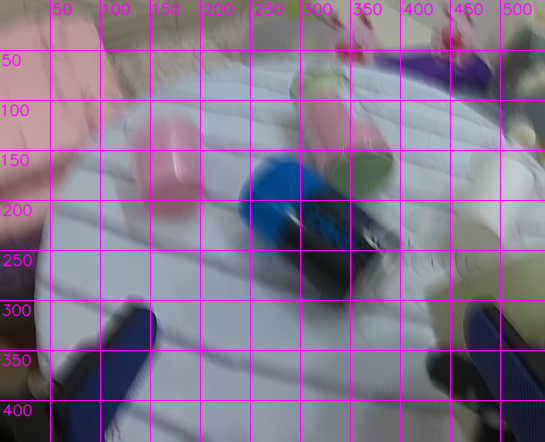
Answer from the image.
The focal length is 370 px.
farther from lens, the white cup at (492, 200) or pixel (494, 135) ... pixel (494, 135)
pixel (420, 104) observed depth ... 0.434 metres
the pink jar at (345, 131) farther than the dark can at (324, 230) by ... 0.060 metres
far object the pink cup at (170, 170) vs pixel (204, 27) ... pixel (204, 27)
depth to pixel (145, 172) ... 0.274 metres
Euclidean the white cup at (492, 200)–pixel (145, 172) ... 0.277 metres
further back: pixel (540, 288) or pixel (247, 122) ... pixel (247, 122)
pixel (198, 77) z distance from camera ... 0.442 metres
